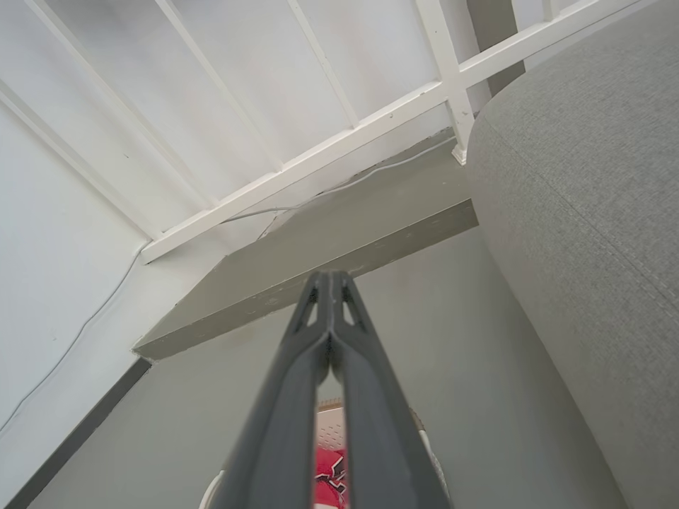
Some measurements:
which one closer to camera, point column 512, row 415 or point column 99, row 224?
point column 512, row 415
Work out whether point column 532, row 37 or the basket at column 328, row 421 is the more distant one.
point column 532, row 37
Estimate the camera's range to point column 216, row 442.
0.639 m
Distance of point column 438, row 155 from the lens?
0.814 m
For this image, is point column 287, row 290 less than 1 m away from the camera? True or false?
true
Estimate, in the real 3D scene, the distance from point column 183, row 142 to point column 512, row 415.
0.916 m
